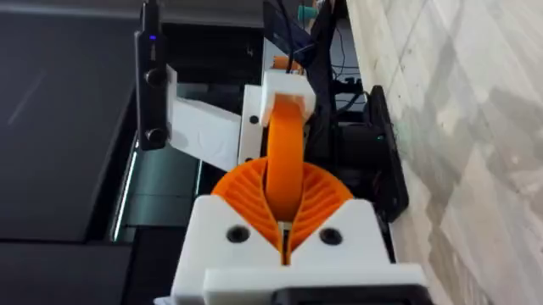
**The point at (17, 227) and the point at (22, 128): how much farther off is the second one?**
0.36 metres

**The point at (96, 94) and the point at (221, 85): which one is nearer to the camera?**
The point at (96, 94)

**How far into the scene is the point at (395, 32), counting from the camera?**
0.42 metres

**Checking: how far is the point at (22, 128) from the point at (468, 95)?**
3.21 metres

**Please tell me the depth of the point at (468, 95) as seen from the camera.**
0.27 metres

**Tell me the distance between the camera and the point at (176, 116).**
0.32 metres

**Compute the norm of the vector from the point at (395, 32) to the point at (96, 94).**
2.96 metres

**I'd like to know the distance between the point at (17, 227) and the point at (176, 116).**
2.62 metres

